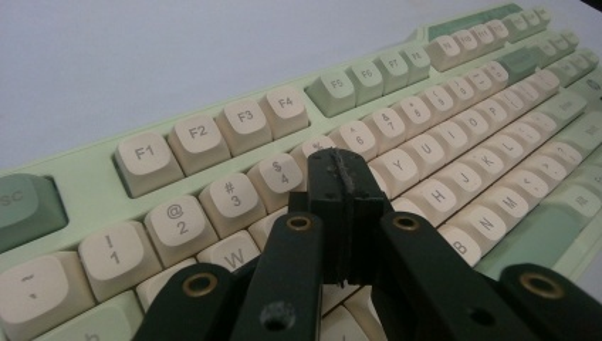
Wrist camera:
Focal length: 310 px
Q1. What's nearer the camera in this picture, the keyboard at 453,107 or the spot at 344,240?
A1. the spot at 344,240

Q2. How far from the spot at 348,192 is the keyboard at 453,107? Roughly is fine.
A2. about 4 inches

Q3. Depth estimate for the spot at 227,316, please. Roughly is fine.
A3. about 2 inches

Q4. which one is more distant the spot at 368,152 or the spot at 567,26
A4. the spot at 567,26

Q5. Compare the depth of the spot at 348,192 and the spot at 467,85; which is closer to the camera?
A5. the spot at 348,192

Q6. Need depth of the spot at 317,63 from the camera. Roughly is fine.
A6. about 8 inches

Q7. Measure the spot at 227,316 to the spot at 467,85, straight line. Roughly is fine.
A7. about 6 inches

